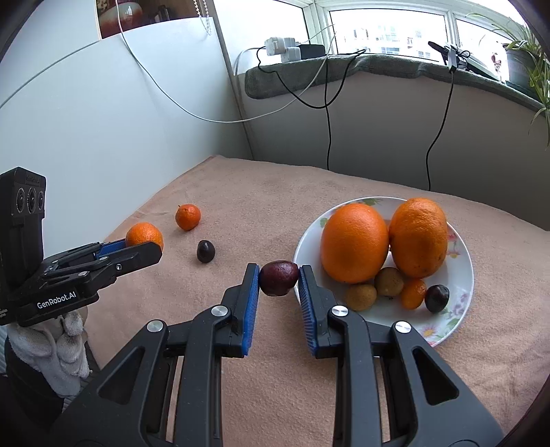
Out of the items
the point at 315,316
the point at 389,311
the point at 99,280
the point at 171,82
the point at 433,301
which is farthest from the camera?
the point at 171,82

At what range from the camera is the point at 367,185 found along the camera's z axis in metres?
0.30

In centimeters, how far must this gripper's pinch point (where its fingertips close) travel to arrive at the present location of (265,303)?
8.5

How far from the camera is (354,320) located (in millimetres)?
71

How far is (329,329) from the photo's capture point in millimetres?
73

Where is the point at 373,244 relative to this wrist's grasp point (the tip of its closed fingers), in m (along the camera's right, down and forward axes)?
(0.076, -0.015, 0.025)

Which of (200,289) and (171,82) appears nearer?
(200,289)

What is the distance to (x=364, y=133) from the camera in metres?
0.39

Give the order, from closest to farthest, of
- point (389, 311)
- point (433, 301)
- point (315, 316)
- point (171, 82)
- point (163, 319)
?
point (315, 316), point (433, 301), point (389, 311), point (163, 319), point (171, 82)

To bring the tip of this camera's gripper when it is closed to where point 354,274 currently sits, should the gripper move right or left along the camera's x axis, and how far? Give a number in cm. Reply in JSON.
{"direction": "right", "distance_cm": 6.3}

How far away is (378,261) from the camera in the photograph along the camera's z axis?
6.14 inches

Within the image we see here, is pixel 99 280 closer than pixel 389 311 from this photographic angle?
Yes

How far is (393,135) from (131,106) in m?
0.53

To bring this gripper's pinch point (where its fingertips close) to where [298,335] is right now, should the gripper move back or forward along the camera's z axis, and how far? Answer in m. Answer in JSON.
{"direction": "forward", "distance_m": 0.036}

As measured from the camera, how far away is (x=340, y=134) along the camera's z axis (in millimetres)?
427

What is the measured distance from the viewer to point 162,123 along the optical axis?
1.254 ft

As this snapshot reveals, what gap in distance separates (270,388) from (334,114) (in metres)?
0.47

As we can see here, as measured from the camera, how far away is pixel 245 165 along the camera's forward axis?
43.4 cm

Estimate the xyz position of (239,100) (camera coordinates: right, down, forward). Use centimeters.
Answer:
(-10.3, -33.1, 53.0)

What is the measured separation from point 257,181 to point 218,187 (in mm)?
79

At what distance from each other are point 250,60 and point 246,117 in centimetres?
18.3

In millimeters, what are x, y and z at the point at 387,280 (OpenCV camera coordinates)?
(96, 54, 158)

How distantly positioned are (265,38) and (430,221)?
731 millimetres

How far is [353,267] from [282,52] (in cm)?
50.6

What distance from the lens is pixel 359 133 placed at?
0.40m

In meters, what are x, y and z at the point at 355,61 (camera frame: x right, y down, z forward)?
(0.154, -0.301, 0.306)

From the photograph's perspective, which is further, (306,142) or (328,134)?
(306,142)
